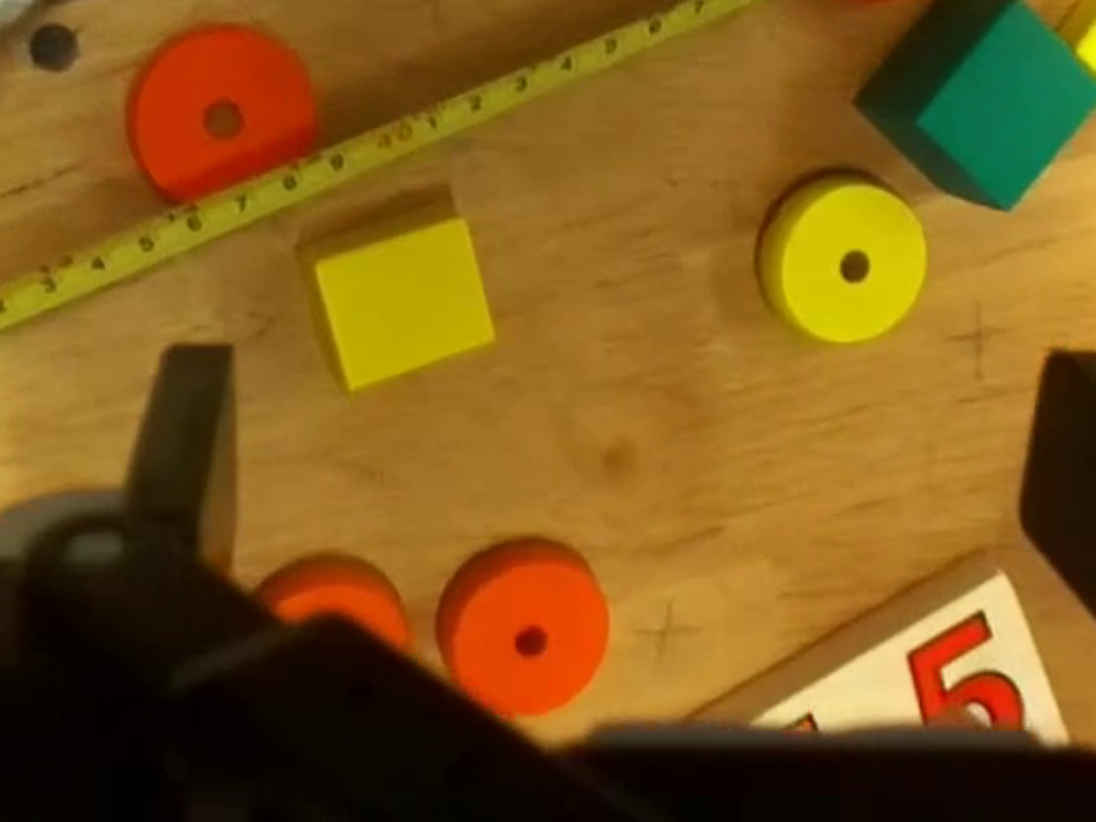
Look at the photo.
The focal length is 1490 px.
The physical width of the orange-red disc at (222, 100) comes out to 3.6 cm.
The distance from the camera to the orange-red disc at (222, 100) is 28.7 cm.
